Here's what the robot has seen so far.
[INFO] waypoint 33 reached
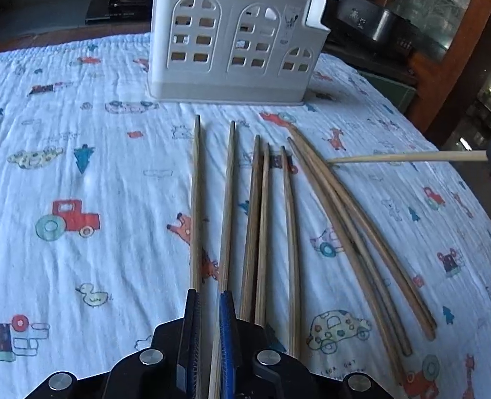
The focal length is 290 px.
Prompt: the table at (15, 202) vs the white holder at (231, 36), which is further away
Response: the white holder

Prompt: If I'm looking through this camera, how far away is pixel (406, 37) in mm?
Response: 865mm

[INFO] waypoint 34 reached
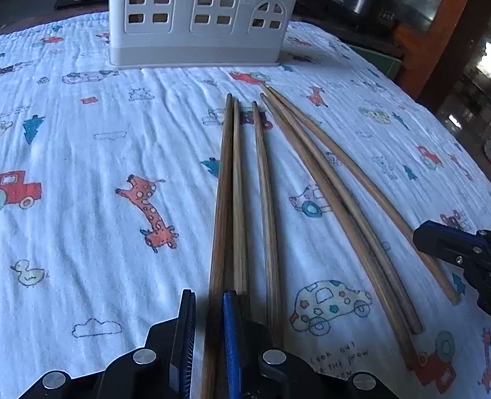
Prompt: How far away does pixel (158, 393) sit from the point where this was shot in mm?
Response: 60mm

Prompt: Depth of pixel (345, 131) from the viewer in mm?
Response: 257mm

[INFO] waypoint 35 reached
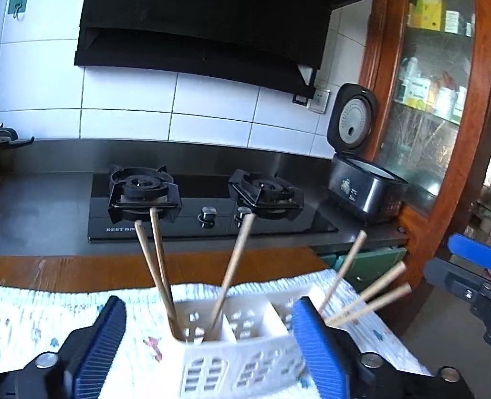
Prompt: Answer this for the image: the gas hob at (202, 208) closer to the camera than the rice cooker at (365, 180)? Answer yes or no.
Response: yes

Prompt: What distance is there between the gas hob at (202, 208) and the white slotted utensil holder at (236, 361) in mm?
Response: 558mm

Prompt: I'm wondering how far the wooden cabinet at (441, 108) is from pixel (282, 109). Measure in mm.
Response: 693mm

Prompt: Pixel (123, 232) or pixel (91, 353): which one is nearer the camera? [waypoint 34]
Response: pixel (91, 353)

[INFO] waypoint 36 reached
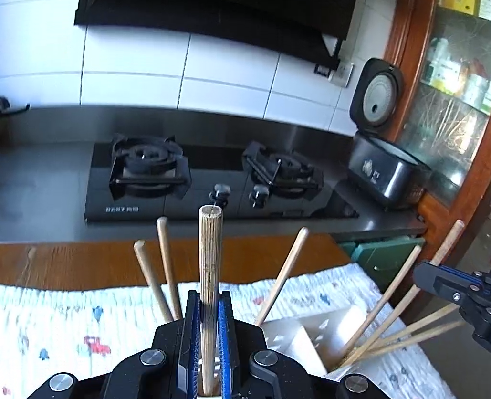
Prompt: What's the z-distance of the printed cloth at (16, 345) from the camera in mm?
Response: 253mm

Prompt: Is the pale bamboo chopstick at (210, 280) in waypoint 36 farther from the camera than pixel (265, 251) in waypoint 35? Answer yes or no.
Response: no

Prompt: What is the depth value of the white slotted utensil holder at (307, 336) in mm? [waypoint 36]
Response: 260mm

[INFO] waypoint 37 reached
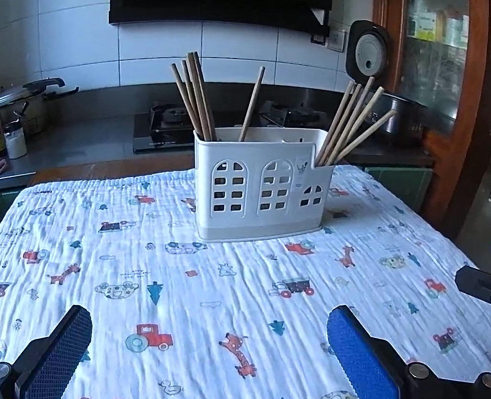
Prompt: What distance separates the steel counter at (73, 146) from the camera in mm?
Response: 743mm

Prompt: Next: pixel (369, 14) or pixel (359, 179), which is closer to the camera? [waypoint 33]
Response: pixel (359, 179)

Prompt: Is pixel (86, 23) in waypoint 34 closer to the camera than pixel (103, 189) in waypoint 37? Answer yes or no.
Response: yes

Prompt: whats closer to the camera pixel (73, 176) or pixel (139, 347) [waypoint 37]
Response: pixel (139, 347)

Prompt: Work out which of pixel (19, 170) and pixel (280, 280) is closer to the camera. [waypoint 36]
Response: pixel (280, 280)

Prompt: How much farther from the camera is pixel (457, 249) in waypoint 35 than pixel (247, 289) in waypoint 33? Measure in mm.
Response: 42mm

